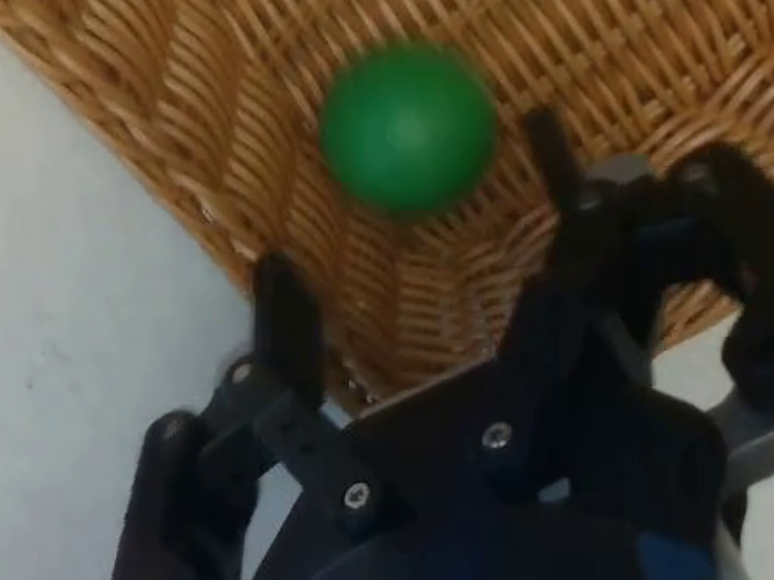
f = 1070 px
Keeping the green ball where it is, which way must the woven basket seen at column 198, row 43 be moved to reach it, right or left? Right
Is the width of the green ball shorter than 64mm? Yep
